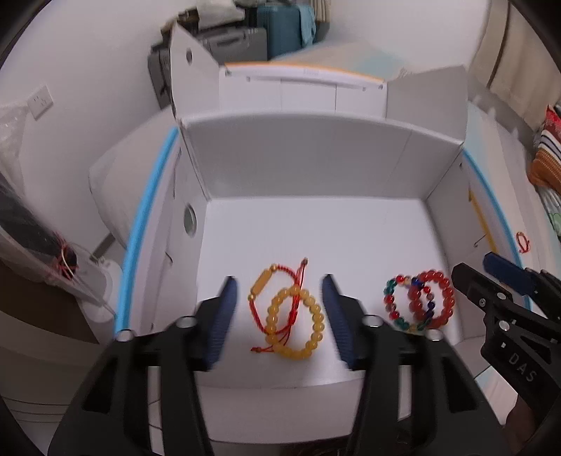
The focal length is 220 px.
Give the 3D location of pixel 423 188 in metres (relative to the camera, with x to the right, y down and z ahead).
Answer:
(0.213, -0.062, 0.261)

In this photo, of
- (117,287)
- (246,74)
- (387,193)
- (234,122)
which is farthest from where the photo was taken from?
(117,287)

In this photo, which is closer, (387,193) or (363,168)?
(363,168)

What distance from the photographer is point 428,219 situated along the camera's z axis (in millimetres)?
267

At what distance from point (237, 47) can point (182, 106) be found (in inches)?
27.12

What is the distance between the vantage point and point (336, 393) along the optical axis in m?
0.16

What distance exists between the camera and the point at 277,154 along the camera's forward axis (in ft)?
0.70

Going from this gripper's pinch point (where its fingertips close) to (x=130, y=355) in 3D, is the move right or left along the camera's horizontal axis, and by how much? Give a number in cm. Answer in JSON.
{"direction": "left", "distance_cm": 5.3}

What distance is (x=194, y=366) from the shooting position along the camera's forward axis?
63 mm

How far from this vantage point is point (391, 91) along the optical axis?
33.1 centimetres

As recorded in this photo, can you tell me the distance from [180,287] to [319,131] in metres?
0.20

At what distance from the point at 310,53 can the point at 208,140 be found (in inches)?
32.40

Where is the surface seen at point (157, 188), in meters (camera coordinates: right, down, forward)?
(-0.088, -0.030, 0.136)

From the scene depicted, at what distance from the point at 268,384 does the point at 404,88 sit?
498 mm

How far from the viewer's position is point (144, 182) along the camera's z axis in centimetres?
29.1

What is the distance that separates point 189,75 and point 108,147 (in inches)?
29.10

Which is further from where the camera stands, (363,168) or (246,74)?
(246,74)

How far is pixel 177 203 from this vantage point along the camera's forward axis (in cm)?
17.7

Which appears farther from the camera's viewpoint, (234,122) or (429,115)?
(429,115)

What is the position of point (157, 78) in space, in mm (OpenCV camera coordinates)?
(-464, -580, 569)

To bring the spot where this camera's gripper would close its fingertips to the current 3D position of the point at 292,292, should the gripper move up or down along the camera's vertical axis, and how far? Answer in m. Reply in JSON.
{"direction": "down", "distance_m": 0.026}

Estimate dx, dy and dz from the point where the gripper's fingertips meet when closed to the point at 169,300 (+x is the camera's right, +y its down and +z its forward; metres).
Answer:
(-0.087, 0.020, 0.020)

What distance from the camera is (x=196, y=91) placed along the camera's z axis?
0.686 feet

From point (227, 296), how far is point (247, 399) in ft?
0.47

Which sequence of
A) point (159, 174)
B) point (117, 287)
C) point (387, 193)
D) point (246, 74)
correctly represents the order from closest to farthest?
point (159, 174) < point (387, 193) < point (246, 74) < point (117, 287)

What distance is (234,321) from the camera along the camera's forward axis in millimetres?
200

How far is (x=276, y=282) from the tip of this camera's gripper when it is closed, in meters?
0.09
